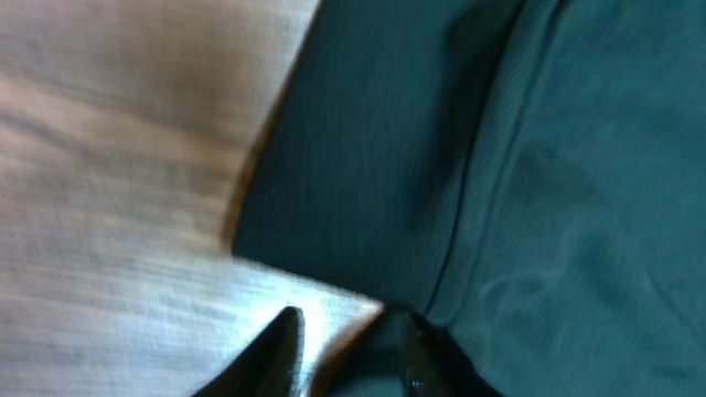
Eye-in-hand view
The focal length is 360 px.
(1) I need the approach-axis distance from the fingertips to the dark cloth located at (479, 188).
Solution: 34 mm.
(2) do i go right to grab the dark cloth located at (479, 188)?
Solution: Yes.
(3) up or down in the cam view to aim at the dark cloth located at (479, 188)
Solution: Up.
